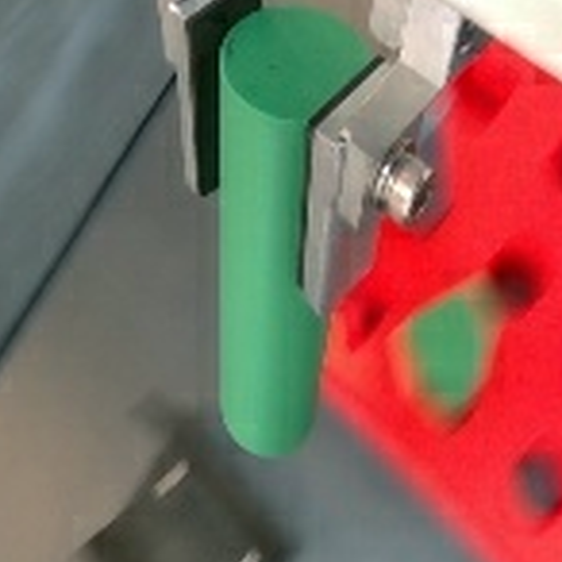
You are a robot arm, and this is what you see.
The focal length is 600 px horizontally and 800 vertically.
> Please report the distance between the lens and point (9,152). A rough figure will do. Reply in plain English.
It's roughly 50 centimeters from the lens.
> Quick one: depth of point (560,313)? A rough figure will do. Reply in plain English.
About 38 centimeters.
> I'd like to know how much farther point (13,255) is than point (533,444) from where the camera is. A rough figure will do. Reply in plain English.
The gap is 15 centimeters.
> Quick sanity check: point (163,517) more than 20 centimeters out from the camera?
Yes.
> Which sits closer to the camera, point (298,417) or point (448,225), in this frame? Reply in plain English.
That's point (298,417).
